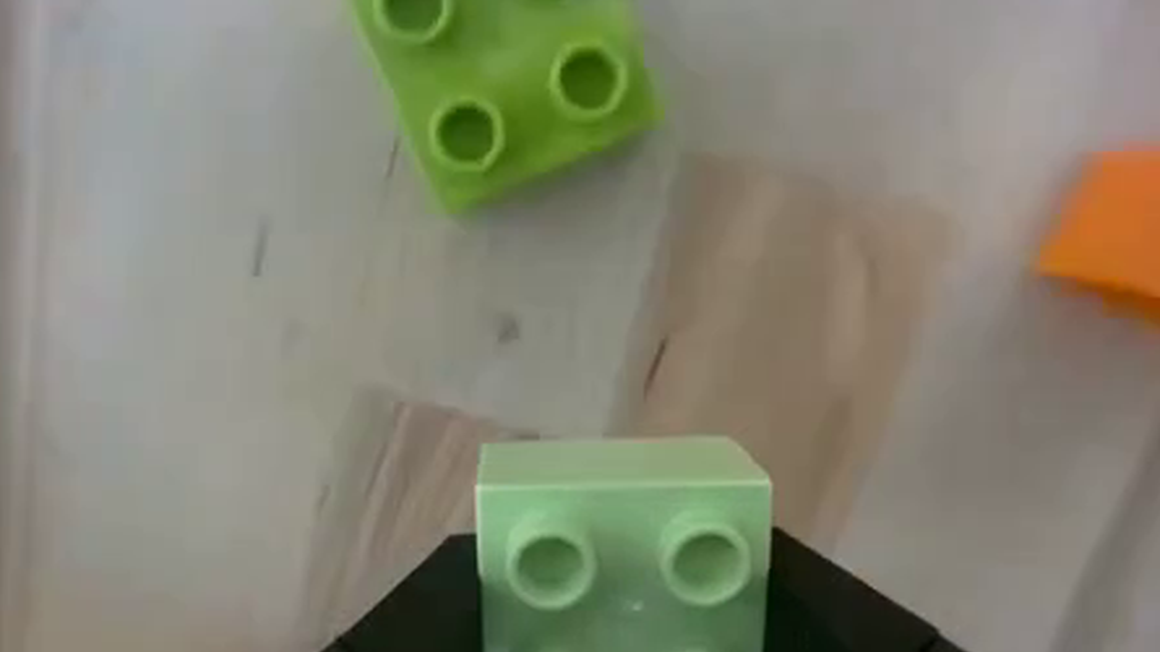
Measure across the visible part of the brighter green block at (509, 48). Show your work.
Physical size ≈ 3.1 cm
Opposite edges: (391, 94), (629, 2)
Apparent size = √((629 - 391)² + (94 - 2)²) = 255 px
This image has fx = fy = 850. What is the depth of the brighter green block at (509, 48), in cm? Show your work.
Distance from the camera = focal length · physical size / apparent size = 850 · 3.1 / 255 = 10.3 cm
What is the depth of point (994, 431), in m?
0.137
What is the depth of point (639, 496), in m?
0.087
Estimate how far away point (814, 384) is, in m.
0.135
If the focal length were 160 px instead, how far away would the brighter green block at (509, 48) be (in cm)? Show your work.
Distance from the camera = focal length · physical size / apparent size = 160 · 3.1 / 255 = 1.9 cm
